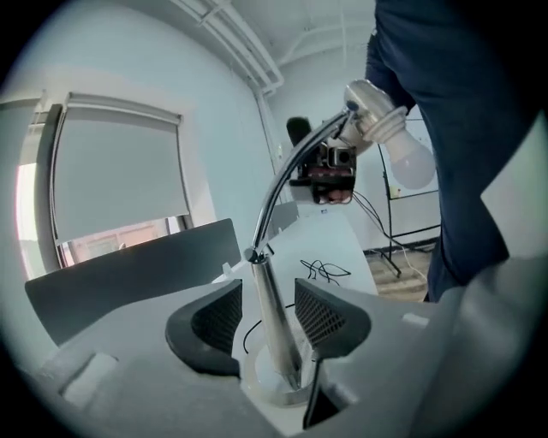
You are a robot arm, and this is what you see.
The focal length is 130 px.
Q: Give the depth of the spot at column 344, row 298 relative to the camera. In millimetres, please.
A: Maybe 67 millimetres.
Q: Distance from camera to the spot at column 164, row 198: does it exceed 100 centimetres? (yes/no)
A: No.
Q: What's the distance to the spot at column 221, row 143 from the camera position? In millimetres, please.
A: I'd estimate 780 millimetres.
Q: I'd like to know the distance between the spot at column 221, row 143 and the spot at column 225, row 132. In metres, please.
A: That's roughly 0.139 metres.
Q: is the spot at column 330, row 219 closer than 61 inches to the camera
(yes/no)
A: Yes.
